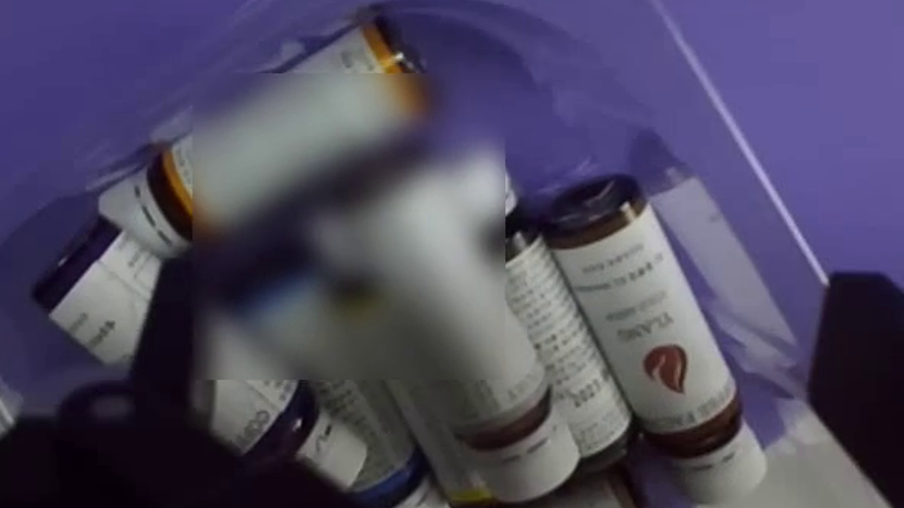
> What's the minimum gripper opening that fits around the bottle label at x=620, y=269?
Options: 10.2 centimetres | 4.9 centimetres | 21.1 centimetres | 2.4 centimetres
2.4 centimetres
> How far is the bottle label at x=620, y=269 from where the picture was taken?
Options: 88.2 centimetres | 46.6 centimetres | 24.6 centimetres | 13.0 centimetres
24.6 centimetres
